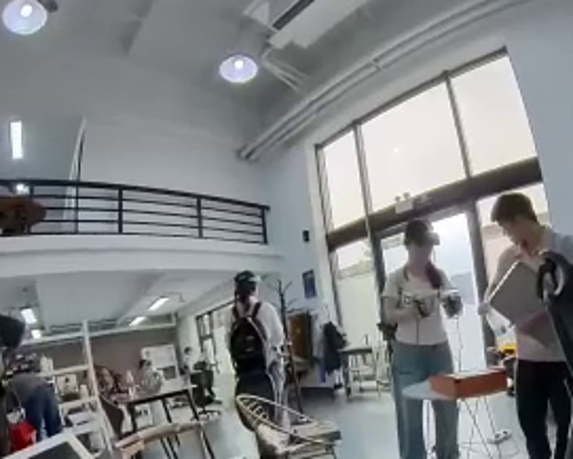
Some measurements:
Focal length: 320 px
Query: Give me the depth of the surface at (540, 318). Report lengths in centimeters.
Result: 105cm
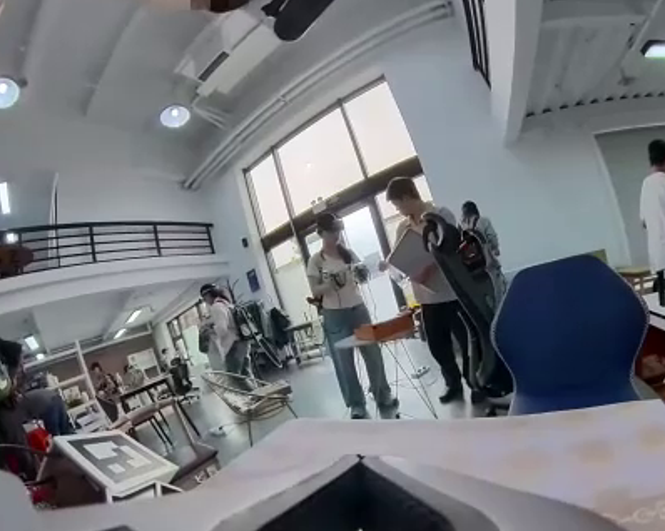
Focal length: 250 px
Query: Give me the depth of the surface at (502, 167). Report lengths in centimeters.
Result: 274cm
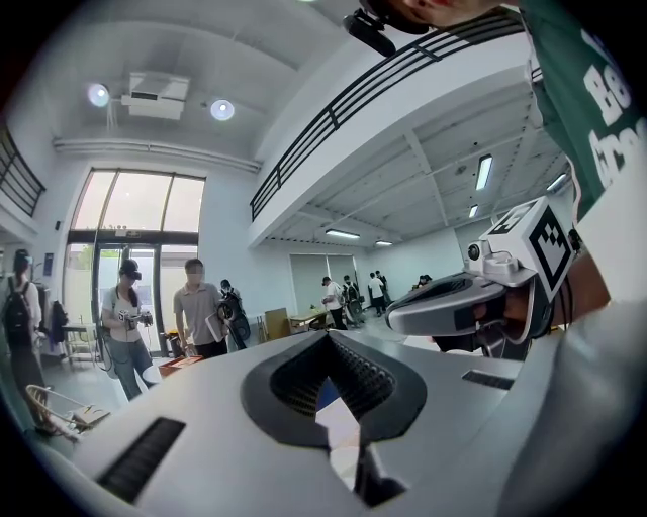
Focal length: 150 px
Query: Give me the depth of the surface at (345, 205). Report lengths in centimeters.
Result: 273cm
